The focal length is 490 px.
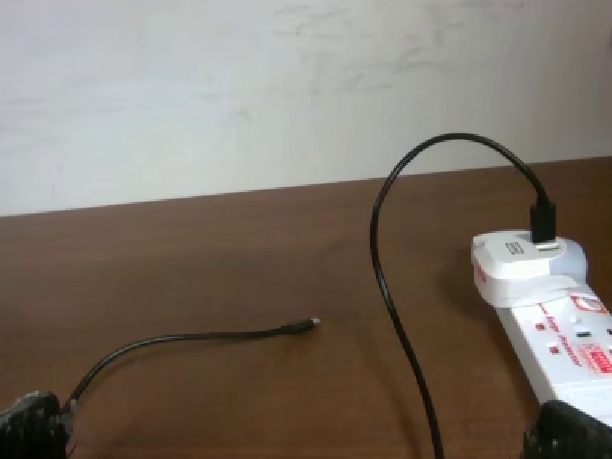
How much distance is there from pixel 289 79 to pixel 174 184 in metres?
0.199

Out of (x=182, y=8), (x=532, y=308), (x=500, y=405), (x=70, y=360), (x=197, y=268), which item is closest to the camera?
(x=500, y=405)

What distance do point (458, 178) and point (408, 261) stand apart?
0.631ft

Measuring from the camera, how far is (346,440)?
28.8 centimetres

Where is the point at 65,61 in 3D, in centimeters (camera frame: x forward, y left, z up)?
(56.4, 27.7, 19.4)

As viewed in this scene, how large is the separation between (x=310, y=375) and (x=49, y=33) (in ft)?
1.586

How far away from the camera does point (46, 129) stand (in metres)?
0.599

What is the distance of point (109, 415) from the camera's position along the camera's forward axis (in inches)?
12.80

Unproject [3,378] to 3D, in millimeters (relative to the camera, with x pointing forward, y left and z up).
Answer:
(370, 233, -115)

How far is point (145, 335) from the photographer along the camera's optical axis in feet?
1.305

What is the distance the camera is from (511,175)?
0.584m

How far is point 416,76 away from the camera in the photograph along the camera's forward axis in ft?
1.851

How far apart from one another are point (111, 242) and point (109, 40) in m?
0.228

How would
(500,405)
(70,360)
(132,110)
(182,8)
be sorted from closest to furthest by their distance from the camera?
(500,405)
(70,360)
(182,8)
(132,110)

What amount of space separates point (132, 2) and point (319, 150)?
265mm

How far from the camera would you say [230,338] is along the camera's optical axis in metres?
0.382

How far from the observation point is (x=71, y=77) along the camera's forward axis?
0.571 metres

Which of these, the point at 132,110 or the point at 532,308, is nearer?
the point at 532,308

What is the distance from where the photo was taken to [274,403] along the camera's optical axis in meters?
0.319

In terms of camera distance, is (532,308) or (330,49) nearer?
(532,308)

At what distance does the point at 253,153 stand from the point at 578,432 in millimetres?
557

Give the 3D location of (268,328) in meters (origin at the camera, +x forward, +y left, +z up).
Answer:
(0.388, 0.030, -0.079)

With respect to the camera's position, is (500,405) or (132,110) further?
(132,110)
